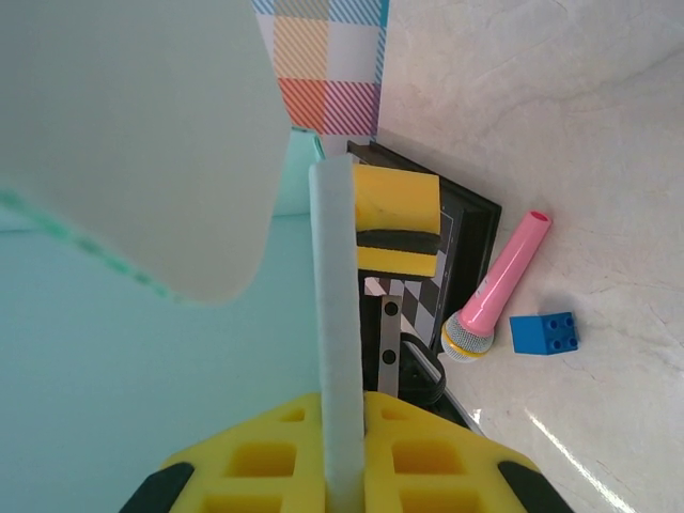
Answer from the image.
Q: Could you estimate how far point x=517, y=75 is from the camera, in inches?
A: 15.1 inches
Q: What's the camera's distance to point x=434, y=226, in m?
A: 0.115 metres
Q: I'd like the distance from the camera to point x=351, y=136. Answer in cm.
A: 73.5 centimetres
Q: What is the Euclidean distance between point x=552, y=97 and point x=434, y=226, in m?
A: 0.305 metres
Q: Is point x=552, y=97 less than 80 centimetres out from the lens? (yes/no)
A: yes
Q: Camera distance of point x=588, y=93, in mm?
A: 315 millimetres
